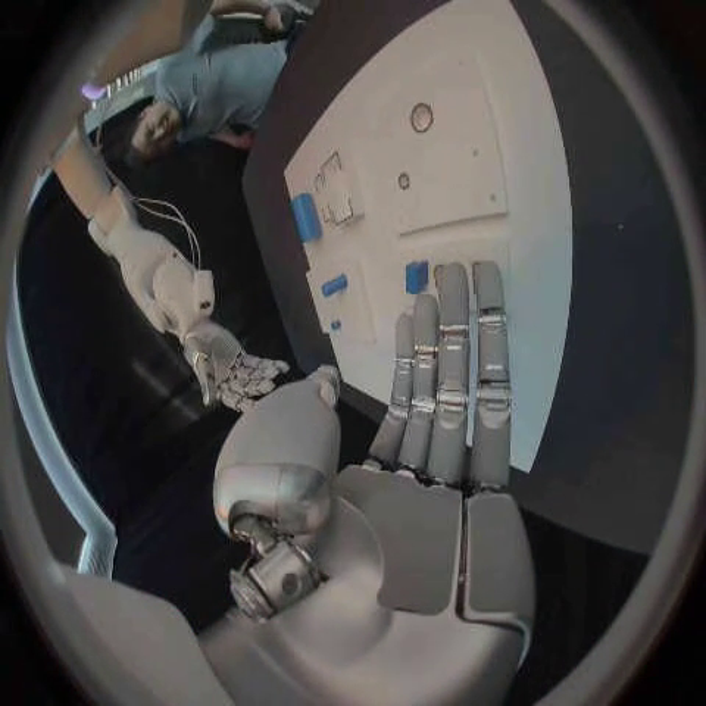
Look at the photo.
Q: Okay, pixel (293,140) versus pixel (255,206): which one's closer to the camera?
A: pixel (293,140)
Q: Okay, pixel (344,196) versus pixel (327,203): which one's closer to the camera?
A: pixel (344,196)
Q: Okay, pixel (309,136) versus pixel (403,187): which one's closer to the camera?
A: pixel (403,187)
Q: Give me the depth of pixel (371,209). Answer in cm.
A: 20.8
Q: If you stretched a string from pixel (255,206) straight to pixel (403,187), how long would it be (cm)?
A: 48.9
Q: how far pixel (293,140) from pixel (327,203)
Answer in cm.
A: 14.1
